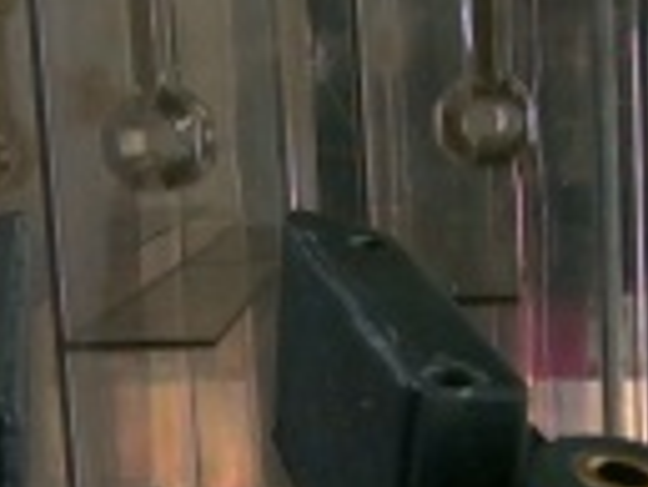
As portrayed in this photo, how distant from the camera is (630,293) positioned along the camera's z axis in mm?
130

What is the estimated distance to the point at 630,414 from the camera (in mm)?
134

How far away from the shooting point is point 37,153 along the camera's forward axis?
138 mm

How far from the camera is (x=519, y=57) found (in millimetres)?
124

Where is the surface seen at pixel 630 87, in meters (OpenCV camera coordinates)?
(0.030, -0.016, 0.123)

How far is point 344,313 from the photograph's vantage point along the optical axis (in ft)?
0.294

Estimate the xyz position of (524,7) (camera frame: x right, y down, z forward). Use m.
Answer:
(0.020, -0.025, 0.123)

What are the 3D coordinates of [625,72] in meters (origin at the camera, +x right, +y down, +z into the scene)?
(0.030, -0.018, 0.122)

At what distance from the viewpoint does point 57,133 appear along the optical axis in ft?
0.450

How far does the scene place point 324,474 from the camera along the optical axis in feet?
0.304

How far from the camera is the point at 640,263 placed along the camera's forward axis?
0.130 m

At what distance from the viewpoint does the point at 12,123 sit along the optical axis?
138 millimetres
